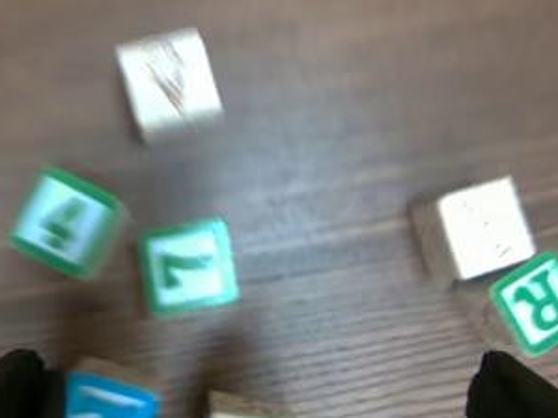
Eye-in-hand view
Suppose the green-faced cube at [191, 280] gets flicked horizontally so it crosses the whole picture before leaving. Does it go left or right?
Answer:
right
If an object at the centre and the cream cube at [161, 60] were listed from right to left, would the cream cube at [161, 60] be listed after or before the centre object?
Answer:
after
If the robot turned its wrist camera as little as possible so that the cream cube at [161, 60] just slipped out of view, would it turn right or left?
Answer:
right
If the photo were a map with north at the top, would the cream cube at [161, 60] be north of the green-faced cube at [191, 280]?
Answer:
yes
